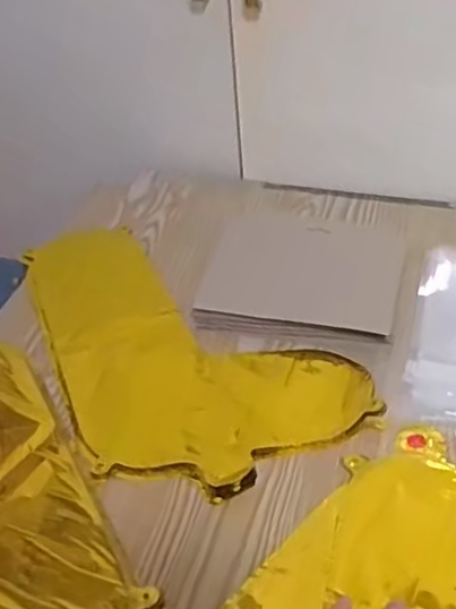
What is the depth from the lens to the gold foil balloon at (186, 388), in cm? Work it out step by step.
Edge pixels: (31, 254), (351, 434)
True span across the line of sight ≈ 35.0 cm
Span in pixels = sqrt((351 - 31)^2 + (434 - 254)^2) = 367 px
Focal length ≈ 700 px
Distance = focal length * true span / span in pixels = 700 * 35.0 / 367 = 66.8 cm
